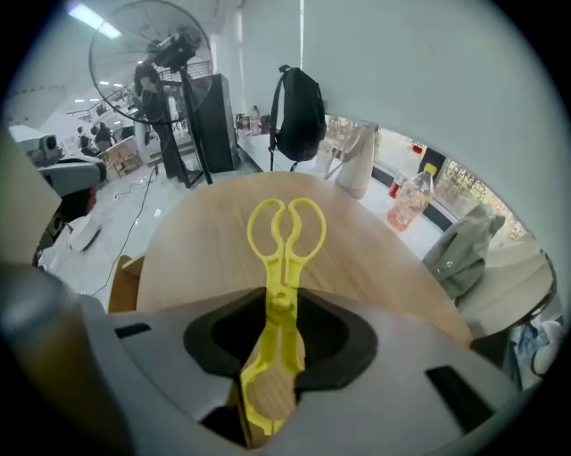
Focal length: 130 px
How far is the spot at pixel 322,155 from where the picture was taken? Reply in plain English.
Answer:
Maybe 56.9 cm.
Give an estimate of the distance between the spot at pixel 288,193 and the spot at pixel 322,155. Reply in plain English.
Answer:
Somewhere around 36.5 cm.
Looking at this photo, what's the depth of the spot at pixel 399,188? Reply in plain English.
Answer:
Looks like 38.2 cm.
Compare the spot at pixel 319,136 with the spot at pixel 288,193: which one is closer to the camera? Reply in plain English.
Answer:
The nearer one is the spot at pixel 288,193.
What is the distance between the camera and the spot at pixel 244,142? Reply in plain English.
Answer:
Looks like 162.7 cm.
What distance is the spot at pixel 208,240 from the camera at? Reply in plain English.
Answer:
Its depth is about 23.8 cm.
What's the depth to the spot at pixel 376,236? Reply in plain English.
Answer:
25.0 cm from the camera.
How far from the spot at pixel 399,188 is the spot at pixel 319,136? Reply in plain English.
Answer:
About 44.4 cm.
